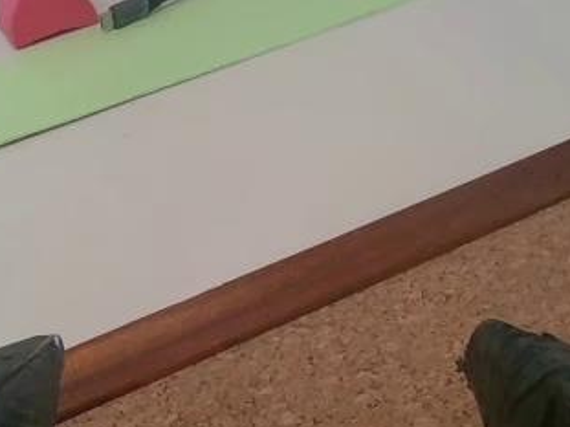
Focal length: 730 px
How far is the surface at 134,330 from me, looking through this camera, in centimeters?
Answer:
Maybe 15.5 centimeters.
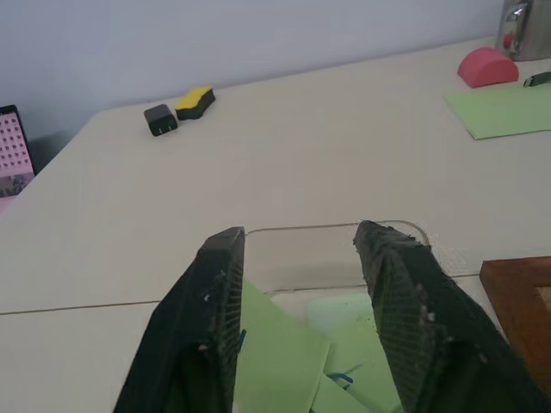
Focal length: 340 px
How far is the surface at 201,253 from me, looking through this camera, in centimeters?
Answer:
Maybe 7.7 centimeters.
